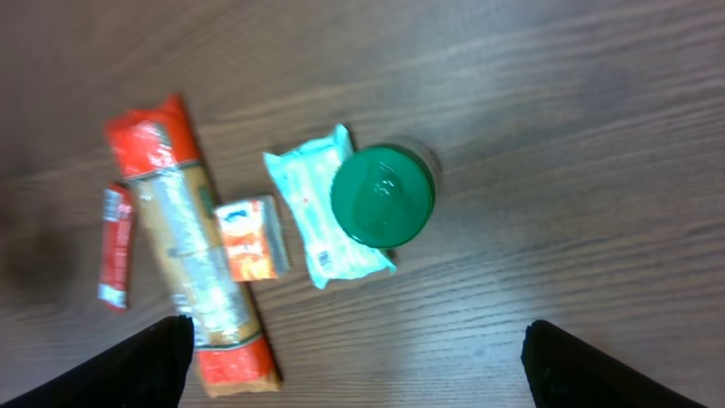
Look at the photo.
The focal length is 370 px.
How much do the fingers need to go left or right to get in line with the pale blue packet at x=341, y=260? Measure in inches. Positive means right.
-0.7

fingertips to the round green-lidded container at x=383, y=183, forward component along the approach axis only? Measure in inches.
5.6

How far must the end effector move forward until its tips are level with the pale blue packet? Measure in inches.
7.9

